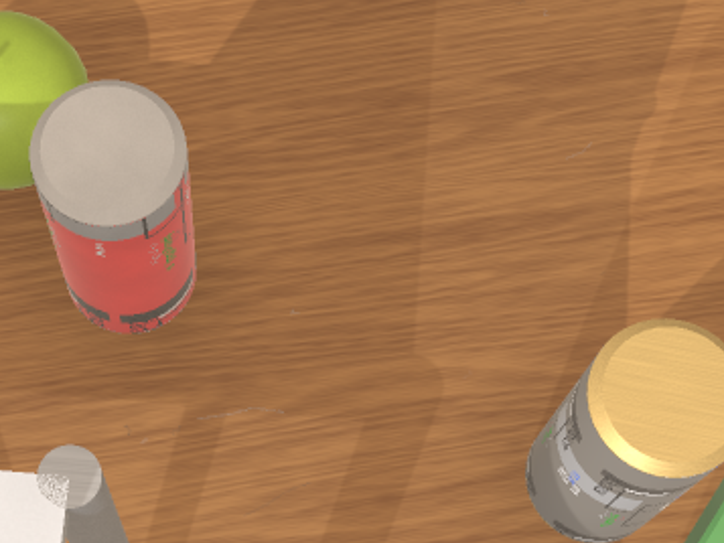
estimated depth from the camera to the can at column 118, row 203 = 56.2 centimetres
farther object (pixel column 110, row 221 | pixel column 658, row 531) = pixel column 658, row 531
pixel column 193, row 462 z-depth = 67.2 centimetres
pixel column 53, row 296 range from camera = 69.0 centimetres
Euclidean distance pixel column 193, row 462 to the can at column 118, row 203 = 14.8 centimetres
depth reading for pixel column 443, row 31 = 73.9 centimetres
